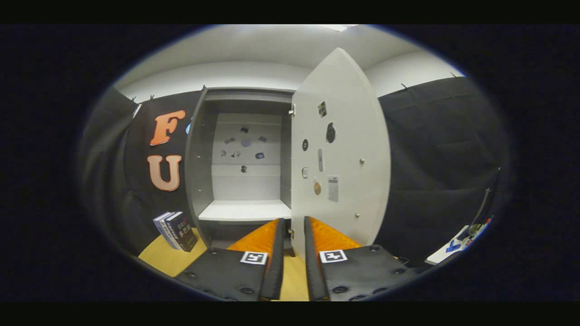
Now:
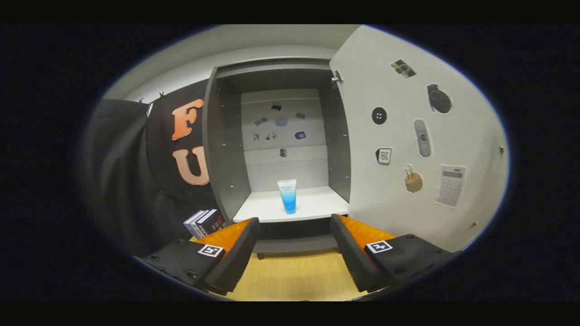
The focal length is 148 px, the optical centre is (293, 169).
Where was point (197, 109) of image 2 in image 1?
[179, 120]
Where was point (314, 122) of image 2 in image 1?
[273, 145]
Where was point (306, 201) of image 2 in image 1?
[260, 209]
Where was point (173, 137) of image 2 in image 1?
[151, 143]
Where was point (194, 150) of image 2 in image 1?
[168, 158]
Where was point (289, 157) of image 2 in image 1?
[248, 173]
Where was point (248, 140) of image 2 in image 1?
[217, 155]
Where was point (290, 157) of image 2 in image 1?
[249, 173]
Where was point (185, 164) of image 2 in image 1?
[157, 169]
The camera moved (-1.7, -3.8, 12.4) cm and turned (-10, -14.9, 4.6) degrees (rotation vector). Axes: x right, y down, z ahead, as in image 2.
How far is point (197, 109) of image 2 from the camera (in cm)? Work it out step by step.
In image 1: (179, 120)
Lens distortion: too large to triangulate
Estimated depth ≈ 68.5 cm
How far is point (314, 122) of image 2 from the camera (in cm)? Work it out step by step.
In image 1: (273, 145)
Lens distortion: too large to triangulate
Estimated depth ≈ 61.8 cm
